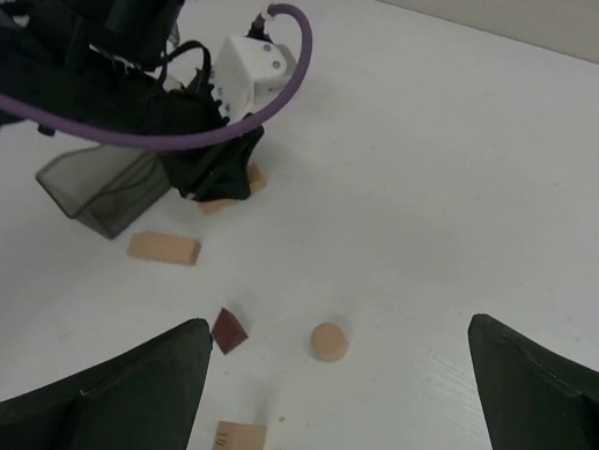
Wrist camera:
If a spotlight sweeping sideways lit the dark red-brown cube at (228, 329) first and then the pale round block at (328, 341), which way was it moving, left or right?
a: left
b: right
Answer:
b: right
If the camera image is displayed rotated a half-turn, which side, left or right, would the pale flat plank at (164, 249) be on relative to the pale round block at (328, 341)?
a: left
b: right
Answer:
b: right
If the gripper moved left, as seen from its wrist camera, would that carry it toward the pale short block at (239, 440)?
a: no
b: yes
Answer:
b: yes
